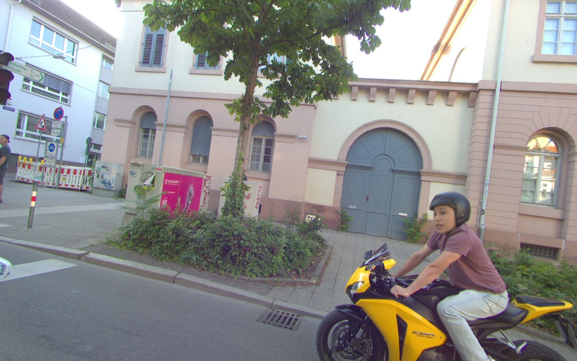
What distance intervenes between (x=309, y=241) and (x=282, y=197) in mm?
3530

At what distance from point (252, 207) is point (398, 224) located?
5.59 meters

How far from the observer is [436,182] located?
410 inches

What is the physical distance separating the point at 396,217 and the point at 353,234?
5.69ft

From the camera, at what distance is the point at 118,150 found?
1294cm

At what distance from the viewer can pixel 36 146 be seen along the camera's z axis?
816 inches

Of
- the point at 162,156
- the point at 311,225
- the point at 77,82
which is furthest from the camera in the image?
the point at 77,82

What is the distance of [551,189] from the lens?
9.73 metres

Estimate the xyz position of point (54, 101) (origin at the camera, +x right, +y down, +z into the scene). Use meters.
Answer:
(-17.07, -6.05, 21.52)

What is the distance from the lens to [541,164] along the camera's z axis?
32.0 ft

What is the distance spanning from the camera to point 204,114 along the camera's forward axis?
1239 cm

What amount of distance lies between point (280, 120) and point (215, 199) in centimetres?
394

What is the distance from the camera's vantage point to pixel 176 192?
676cm

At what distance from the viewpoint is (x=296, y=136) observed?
437 inches

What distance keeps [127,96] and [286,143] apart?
7547 millimetres

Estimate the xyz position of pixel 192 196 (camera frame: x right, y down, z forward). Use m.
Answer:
(-2.44, 0.20, 7.46)

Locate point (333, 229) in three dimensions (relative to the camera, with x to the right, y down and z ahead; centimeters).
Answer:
(163, 147, 1108)

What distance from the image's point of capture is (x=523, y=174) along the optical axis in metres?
9.58

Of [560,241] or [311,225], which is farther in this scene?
[560,241]

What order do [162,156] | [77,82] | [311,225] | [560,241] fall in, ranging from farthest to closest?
[77,82] > [162,156] > [560,241] > [311,225]

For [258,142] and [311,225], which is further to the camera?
[258,142]

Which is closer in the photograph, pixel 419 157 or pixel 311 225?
pixel 311 225

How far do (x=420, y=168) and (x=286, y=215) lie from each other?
513 cm
